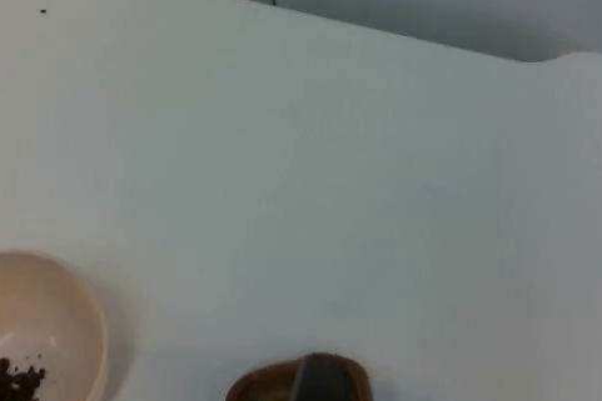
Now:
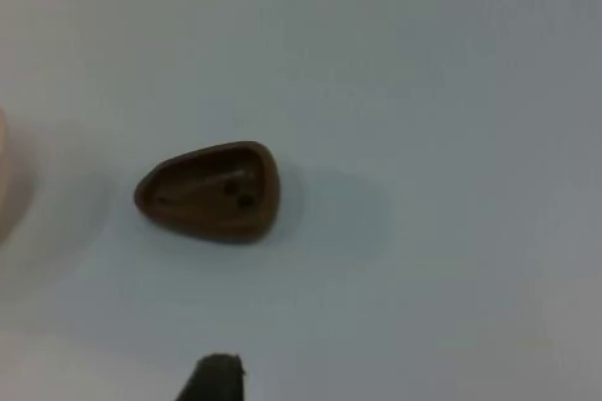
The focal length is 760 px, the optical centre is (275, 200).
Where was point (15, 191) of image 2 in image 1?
[109, 363]
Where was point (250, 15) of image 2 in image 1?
[360, 162]
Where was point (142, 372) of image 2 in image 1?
out of view
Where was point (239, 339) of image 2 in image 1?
out of view
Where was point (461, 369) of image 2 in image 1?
out of view
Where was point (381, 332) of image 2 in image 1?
out of view
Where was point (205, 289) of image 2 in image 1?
out of view
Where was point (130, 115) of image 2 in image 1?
[227, 281]
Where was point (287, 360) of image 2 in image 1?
out of view
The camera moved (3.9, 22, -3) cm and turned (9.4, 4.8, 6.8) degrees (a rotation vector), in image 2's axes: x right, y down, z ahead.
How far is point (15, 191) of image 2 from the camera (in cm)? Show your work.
Match in image 1: (109, 363)
Lens distortion: small
Without the rotation = (109, 363) rotated by (-9.4, -4.8, -6.8) degrees = (60, 529)
Parallax in y = 529 - 191 = 338 px
Pixels from centre = 529 - 200 = 329 px
Depth = (focal length * move down - pixels from centre * move ahead) / parallax = (760 * 22 - 329 * (-3)) / 338 = (16720 - (-987)) / 338 = 17707 / 338 = 52.4 cm
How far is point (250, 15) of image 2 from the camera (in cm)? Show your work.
Match in image 1: (360, 162)
Lens distortion: small
Without the rotation = (360, 162) rotated by (-9.4, -4.8, -6.8) degrees = (299, 281)
Parallax in y = 281 - 15 = 266 px
Pixels from centre = 281 - 200 = 81 px
Depth = (focal length * move down - pixels from centre * move ahead) / parallax = (760 * 22 - 81 * (-3)) / 266 = (16720 - (-243)) / 266 = 16963 / 266 = 63.8 cm
